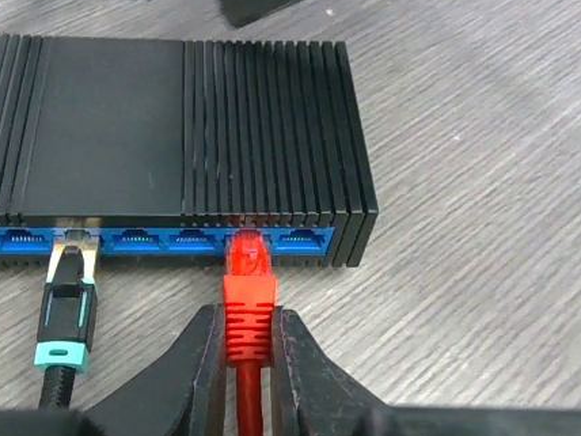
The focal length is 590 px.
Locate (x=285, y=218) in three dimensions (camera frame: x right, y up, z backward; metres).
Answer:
(-0.001, 0.000, -0.149)

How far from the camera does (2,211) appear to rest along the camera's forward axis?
13.5 cm

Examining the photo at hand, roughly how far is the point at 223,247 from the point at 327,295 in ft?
0.125

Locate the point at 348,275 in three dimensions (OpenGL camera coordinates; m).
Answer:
(0.017, -0.018, -0.180)

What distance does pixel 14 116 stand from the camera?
0.148 m

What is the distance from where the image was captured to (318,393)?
88 millimetres

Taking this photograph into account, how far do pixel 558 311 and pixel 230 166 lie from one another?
11.3cm

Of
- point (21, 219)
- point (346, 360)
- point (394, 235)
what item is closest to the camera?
point (21, 219)

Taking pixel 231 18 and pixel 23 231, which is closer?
pixel 23 231

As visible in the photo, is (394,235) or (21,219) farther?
(394,235)

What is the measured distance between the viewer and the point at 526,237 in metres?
0.198

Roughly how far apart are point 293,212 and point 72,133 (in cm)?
6.0

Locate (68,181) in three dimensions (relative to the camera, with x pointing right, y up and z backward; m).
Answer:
(-0.054, 0.009, -0.141)

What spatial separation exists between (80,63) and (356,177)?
0.267 ft

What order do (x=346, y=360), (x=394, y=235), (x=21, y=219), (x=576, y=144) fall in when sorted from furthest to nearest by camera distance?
(x=576, y=144), (x=394, y=235), (x=346, y=360), (x=21, y=219)

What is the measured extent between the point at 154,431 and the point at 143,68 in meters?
0.117

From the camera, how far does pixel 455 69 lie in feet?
0.771

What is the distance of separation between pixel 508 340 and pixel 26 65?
159mm

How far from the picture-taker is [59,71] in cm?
15.7

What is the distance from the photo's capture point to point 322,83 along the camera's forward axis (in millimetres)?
170

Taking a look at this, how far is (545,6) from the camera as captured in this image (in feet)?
0.867

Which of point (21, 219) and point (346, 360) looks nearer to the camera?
point (21, 219)

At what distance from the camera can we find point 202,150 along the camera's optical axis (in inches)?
5.99
